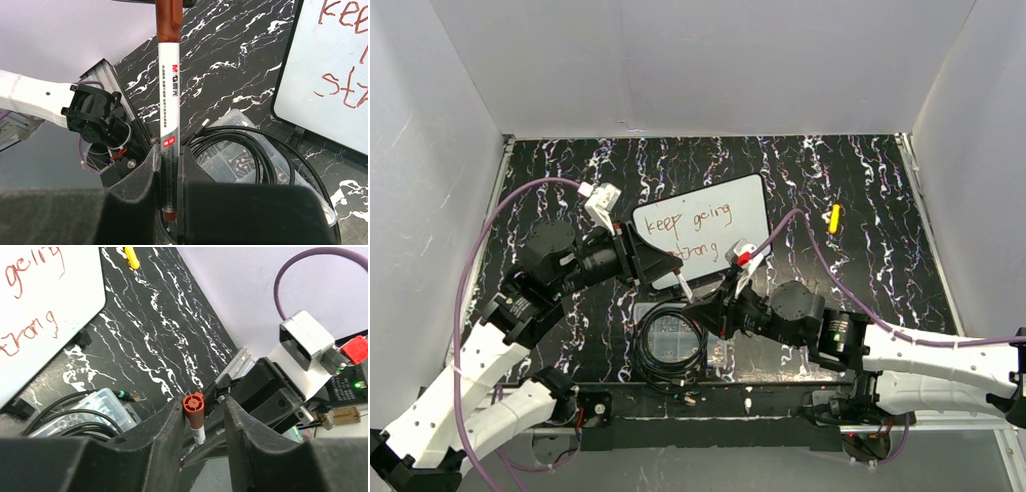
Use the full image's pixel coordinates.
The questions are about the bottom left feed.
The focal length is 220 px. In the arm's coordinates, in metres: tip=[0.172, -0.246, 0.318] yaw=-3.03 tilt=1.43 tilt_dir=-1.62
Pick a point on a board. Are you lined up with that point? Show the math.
Board: at (41, 303)
Where the gripper would land if lowered straight down: (59, 445)
Offset right in the image ≈ -0.094 m
Offset up in the image ≈ 0.155 m
Image right, in the arm's axes = (cos(yaw), sin(yaw)) = (cos(-3.03), sin(-3.03)) = (-0.994, -0.111)
Image up, in the arm's axes = (-sin(yaw), cos(yaw)) = (0.111, -0.994)
Move = offset right · image right + offset up · image up = -0.094 · (-0.994, -0.111) + 0.155 · (0.111, -0.994) = (0.111, -0.144) m
Goal = tip + move = (0.172, -0.246) + (0.111, -0.144) = (0.283, -0.390) m
Distance to move = √(0.111² + (-0.144)²) = 0.182 m
Lined up (within 0.02 m)? 0.182 ≥ 0.02, so no
